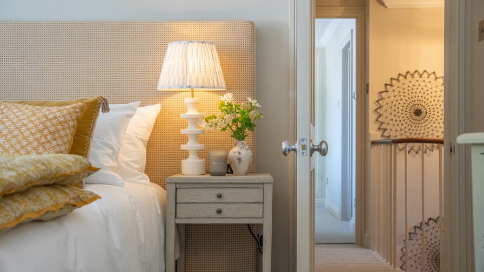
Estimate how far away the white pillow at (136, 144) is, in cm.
252.7
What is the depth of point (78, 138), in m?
2.096
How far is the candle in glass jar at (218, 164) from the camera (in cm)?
244.3
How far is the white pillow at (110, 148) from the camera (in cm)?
233.2
